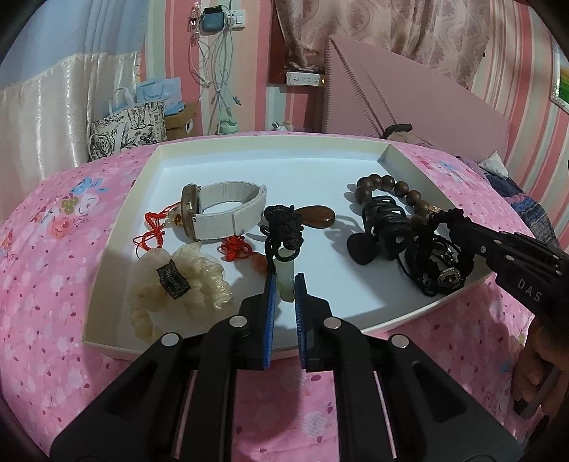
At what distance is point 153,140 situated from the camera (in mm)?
494

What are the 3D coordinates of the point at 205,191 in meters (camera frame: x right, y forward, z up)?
(-0.070, 0.185, 0.032)

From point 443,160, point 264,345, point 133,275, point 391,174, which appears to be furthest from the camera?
point 443,160

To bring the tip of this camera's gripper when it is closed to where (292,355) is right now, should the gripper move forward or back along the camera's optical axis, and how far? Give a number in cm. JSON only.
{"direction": "back", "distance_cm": 2.0}

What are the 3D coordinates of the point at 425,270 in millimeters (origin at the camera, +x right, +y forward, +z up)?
(118, 155, -37)

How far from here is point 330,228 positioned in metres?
0.20

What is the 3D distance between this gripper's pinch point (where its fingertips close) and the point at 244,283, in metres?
0.03

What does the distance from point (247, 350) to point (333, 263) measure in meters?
0.12

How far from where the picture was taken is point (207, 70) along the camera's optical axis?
70.8 centimetres

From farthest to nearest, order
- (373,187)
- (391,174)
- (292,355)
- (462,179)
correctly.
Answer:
(462,179), (391,174), (373,187), (292,355)

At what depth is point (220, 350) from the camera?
6.0 cm

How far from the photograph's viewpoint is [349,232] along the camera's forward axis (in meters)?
0.20

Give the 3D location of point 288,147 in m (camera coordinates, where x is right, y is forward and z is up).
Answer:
(0.006, 0.274, 0.104)

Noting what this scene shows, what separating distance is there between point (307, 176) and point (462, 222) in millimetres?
179

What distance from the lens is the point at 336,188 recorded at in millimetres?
245

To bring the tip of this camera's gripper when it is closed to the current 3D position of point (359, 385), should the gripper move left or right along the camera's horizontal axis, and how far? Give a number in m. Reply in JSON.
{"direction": "right", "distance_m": 0.021}

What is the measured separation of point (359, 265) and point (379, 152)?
0.705ft

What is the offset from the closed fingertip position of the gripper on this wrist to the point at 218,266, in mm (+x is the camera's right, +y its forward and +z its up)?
(-42, 3, 10)

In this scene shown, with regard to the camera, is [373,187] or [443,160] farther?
[443,160]

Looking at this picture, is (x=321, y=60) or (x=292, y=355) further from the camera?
(x=321, y=60)

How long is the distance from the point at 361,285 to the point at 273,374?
0.09 m

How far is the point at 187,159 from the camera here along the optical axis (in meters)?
0.25

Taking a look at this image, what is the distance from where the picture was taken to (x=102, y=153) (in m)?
0.43

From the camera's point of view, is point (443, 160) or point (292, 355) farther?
point (443, 160)

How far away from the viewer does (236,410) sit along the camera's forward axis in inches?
3.45

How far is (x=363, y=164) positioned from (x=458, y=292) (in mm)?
229

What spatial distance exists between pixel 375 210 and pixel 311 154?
0.16 metres
